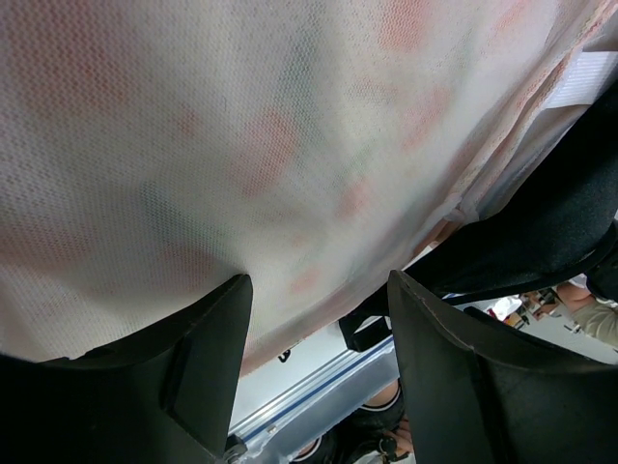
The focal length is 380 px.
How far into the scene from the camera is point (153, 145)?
3.13 inches

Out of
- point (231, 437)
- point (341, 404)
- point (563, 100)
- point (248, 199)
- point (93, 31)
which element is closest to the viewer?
point (93, 31)

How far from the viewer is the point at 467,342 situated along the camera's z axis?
3.11 inches

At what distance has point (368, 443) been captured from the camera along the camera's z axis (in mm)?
1108

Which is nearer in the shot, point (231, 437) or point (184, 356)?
point (184, 356)

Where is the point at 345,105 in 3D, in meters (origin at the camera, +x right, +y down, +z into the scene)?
(0.009, -0.035, 0.105)

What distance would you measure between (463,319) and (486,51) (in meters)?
0.089

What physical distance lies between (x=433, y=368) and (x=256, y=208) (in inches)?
2.61

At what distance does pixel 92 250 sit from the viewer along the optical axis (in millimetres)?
91

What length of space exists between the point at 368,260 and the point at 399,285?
0.075 m

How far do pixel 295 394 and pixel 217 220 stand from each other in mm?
311

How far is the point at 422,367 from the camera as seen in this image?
9.8 centimetres

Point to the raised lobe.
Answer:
[319, 290]

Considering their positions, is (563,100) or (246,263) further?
(563,100)

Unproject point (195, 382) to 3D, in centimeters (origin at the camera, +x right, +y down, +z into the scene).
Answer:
(-2.8, 3.5, 8.7)

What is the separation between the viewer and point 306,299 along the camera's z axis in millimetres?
195

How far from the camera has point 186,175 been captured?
9.1 cm

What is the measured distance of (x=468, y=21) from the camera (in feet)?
0.355
